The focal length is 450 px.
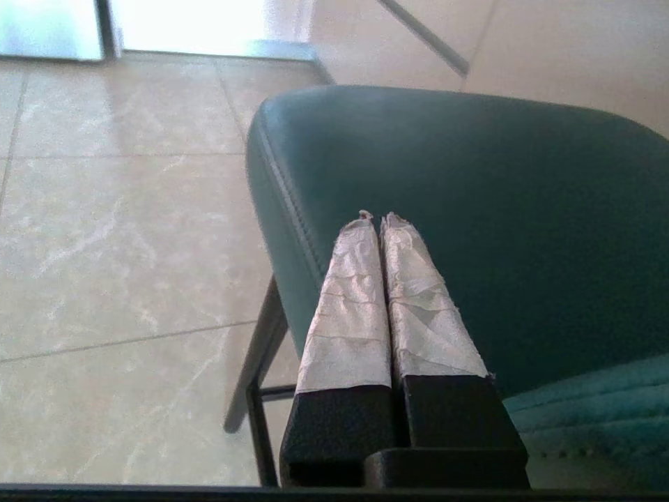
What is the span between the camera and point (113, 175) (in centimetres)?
116.3

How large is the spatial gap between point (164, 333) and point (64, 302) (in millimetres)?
203

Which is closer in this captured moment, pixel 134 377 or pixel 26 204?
pixel 134 377

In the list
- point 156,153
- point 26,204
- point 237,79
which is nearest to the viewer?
point 26,204

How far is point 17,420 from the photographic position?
2.293 ft

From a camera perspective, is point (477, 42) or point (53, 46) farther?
point (53, 46)

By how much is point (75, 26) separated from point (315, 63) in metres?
0.796

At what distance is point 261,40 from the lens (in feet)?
5.620

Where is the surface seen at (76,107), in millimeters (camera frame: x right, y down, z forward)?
(-767, -426, 1346)

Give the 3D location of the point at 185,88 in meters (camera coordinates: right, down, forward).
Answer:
(-0.510, -0.556, 1.551)

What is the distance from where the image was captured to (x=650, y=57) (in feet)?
1.977

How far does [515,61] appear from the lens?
81.8 centimetres

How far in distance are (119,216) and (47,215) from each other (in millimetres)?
151

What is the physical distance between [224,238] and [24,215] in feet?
1.440

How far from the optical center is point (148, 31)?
1.562 metres

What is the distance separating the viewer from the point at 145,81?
1.535m

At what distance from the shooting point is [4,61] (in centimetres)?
142.9

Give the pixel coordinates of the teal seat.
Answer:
(518, 230)
